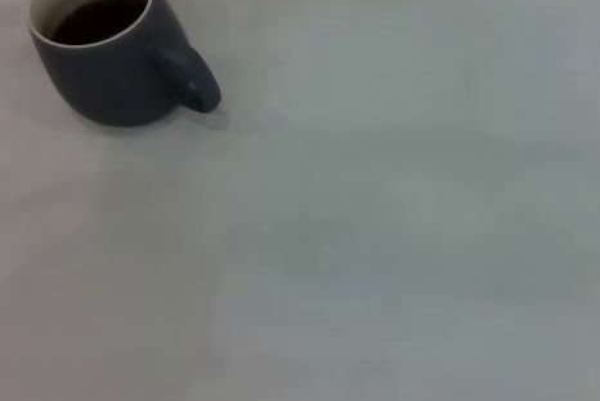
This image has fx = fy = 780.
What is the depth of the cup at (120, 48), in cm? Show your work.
Physical size ≈ 9.5 cm
Edges: (57, 88), (175, 15)
Size in the image = sqrt((175 - 57)^2 + (88 - 15)^2) = 139 px
Depth = focal length * physical size / size in the image = 780 * 9.5 / 139 = 53.3 cm
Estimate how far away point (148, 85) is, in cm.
54.2
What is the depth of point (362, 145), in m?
0.57
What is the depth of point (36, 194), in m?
0.55
